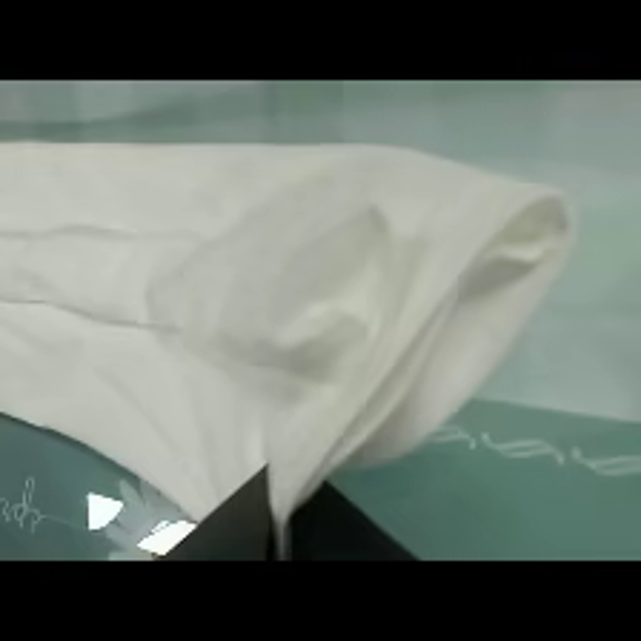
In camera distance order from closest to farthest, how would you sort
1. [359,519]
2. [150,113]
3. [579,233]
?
[359,519]
[579,233]
[150,113]

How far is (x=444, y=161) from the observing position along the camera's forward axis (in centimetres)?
26.0

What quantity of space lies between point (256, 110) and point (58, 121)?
0.435 ft

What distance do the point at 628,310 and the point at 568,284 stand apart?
0.073 ft

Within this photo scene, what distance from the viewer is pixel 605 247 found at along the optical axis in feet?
0.775

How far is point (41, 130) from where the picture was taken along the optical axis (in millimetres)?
379

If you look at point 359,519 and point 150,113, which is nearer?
point 359,519

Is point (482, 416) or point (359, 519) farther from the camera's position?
point (482, 416)

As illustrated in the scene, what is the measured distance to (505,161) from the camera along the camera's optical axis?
0.248 m

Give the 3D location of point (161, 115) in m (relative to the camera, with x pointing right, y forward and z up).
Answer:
(-0.059, 0.332, 0.122)

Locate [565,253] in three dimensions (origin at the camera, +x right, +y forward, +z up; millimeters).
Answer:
(106, 243, 38)

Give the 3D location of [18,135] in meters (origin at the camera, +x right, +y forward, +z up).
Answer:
(-0.155, 0.392, 0.131)

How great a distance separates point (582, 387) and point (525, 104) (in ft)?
0.356

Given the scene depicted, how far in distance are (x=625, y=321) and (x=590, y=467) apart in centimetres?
6.0

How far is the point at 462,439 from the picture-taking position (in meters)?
0.282

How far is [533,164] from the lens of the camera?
0.243 m

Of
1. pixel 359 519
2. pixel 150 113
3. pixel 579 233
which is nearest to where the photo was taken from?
pixel 359 519

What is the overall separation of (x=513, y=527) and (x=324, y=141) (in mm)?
186

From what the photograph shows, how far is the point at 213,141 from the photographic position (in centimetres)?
31.9

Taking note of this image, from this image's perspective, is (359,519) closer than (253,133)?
Yes

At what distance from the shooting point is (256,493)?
167mm

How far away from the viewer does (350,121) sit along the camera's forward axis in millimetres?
279

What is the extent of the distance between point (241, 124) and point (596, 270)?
169mm
